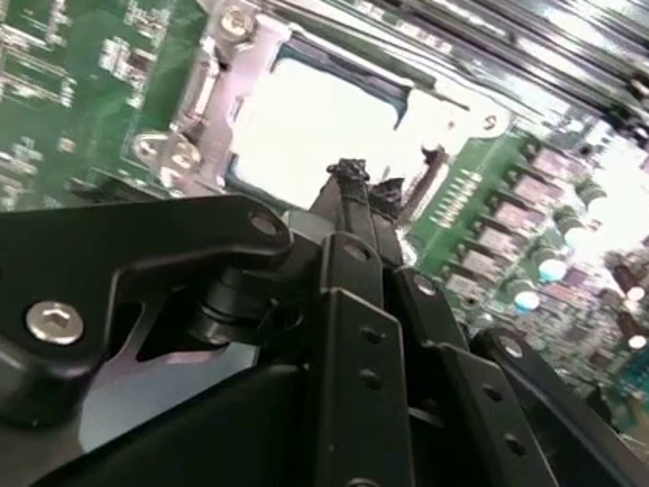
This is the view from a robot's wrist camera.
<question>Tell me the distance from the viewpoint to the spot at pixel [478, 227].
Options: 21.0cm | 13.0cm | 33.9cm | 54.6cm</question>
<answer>21.0cm</answer>
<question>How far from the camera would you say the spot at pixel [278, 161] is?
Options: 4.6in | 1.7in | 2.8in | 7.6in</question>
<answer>7.6in</answer>
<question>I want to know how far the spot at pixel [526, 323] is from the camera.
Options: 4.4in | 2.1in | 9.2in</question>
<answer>9.2in</answer>
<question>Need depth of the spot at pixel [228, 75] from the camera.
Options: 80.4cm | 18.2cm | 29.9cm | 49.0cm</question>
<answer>18.2cm</answer>
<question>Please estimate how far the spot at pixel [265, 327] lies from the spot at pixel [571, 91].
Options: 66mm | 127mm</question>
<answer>127mm</answer>
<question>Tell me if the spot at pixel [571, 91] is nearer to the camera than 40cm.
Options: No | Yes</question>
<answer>Yes</answer>
